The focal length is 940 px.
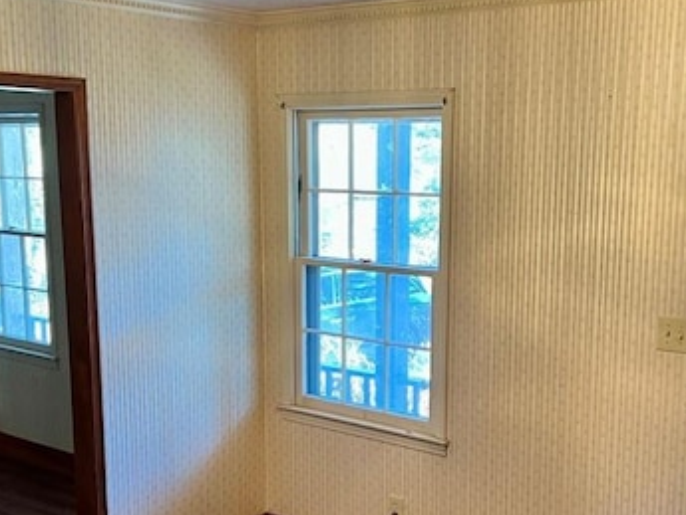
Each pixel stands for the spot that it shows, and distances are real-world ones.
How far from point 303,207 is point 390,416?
3.12ft

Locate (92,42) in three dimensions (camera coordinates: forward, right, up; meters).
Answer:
(3.47, -0.89, 0.76)

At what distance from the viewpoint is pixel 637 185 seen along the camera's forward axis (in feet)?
10.0

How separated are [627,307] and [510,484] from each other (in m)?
0.83

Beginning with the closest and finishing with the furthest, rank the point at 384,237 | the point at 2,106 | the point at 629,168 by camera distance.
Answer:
the point at 629,168 → the point at 384,237 → the point at 2,106

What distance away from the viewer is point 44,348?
204 inches

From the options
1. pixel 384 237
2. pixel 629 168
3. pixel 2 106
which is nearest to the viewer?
pixel 629 168

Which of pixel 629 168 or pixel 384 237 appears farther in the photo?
pixel 384 237

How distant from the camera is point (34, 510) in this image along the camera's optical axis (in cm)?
473

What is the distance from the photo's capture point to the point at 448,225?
351 centimetres

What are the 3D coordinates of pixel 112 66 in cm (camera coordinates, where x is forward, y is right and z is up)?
(355, -84, 69)

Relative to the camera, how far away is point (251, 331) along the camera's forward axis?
4131 mm

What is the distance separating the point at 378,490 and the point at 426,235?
1085 millimetres

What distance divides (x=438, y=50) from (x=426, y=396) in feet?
4.35

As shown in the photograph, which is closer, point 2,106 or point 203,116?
point 203,116

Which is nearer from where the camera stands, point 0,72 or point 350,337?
point 0,72

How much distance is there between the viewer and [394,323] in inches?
149

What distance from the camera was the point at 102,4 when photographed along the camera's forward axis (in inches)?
137

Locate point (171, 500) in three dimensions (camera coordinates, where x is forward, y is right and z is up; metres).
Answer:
(3.85, -0.70, -1.00)

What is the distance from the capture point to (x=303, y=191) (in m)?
3.98

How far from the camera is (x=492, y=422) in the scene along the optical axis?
3466 millimetres

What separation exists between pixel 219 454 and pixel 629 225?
6.57 ft

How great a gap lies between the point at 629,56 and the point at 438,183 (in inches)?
33.8
